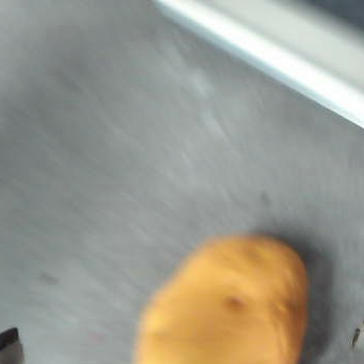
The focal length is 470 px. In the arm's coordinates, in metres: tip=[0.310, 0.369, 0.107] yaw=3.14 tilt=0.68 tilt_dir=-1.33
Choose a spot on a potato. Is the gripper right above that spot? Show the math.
Potato: at (223, 340)
Spot straight below the gripper: (209, 353)
Offset right in the image ≈ 0.005 m
Offset up in the image ≈ 0.004 m
Image right, in the arm's axes = (cos(yaw), sin(yaw)) = (cos(3.14), sin(3.14)) = (-1.000, 0.002)
Image up, in the arm's axes = (-sin(yaw), cos(yaw)) = (-0.002, -1.000)
Move = offset right × image right + offset up × image up = 0.005 × (-1.000, 0.002) + 0.004 × (-0.002, -1.000) = (-0.005, -0.004) m
Target = tip + move = (0.310, 0.369) + (-0.005, -0.004) = (0.305, 0.365) m
Length of the move = √((-0.005)² + (-0.004)²) = 0.006 m
Lined up (within 0.02 m)? 0.006 < 0.02, so yes
